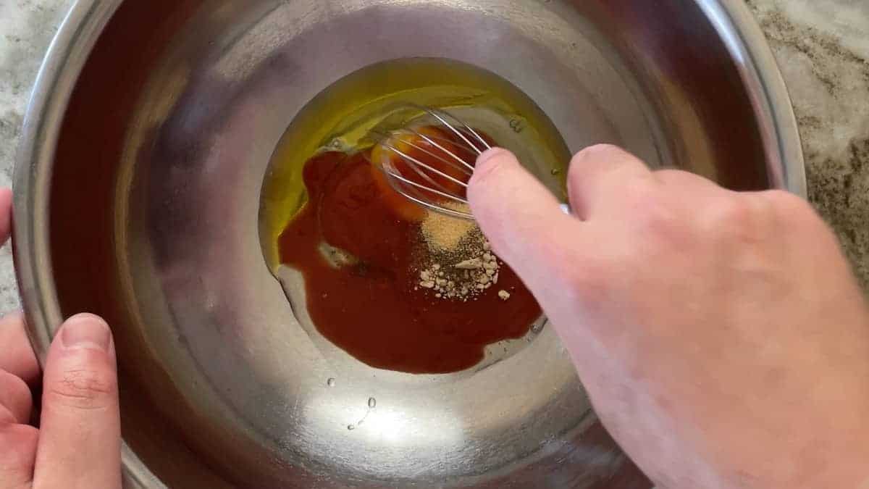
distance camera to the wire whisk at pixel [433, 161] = 0.293 metres
